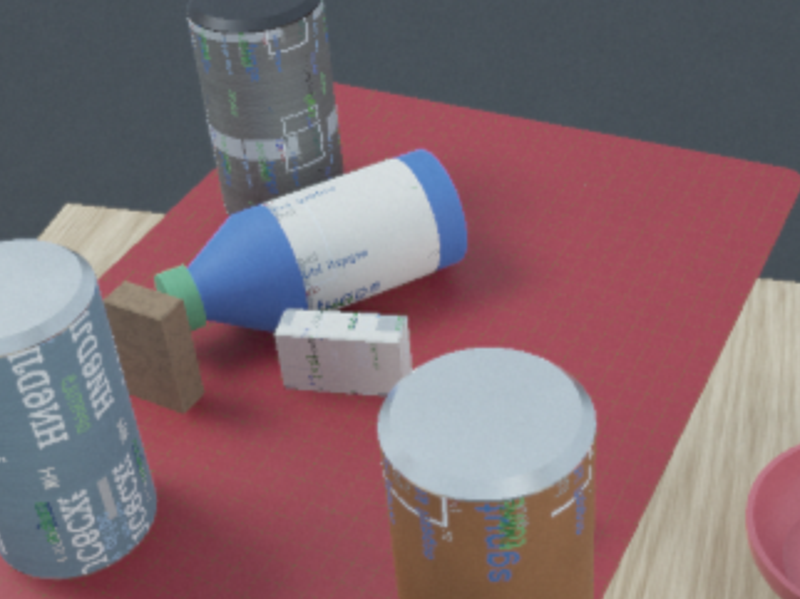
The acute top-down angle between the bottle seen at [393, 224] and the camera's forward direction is 66 degrees.
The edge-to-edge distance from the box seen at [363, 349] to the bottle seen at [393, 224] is 0.7 centimeters.
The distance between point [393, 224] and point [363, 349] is 6.9 centimeters.
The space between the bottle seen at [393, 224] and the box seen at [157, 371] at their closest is 0.9 centimeters.
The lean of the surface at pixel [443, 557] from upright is 0 degrees.
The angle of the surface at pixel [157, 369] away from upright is 0 degrees.
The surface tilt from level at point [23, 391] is 90 degrees.
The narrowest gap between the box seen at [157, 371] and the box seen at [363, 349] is 3.6 centimeters.
